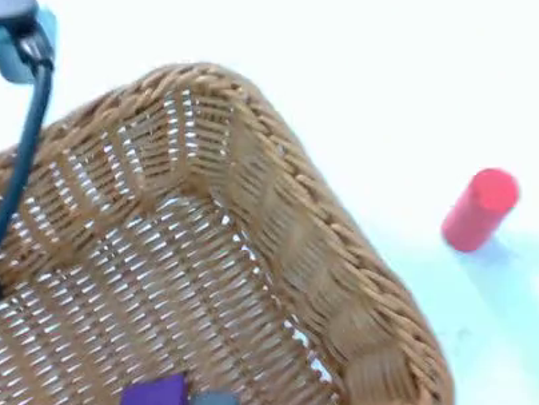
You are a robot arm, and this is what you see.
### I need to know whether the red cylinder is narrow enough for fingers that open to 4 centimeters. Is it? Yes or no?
yes

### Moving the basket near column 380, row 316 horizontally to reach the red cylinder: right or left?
right

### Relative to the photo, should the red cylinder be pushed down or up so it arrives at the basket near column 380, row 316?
down

